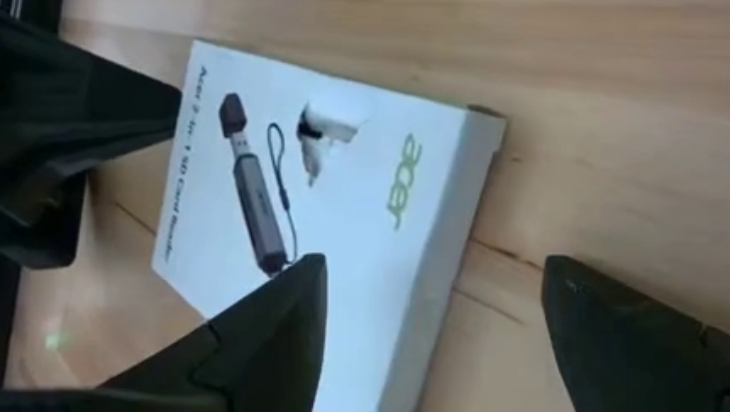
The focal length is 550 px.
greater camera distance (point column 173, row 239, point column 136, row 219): point column 136, row 219
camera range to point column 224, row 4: 0.198 m
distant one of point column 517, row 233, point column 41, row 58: point column 41, row 58
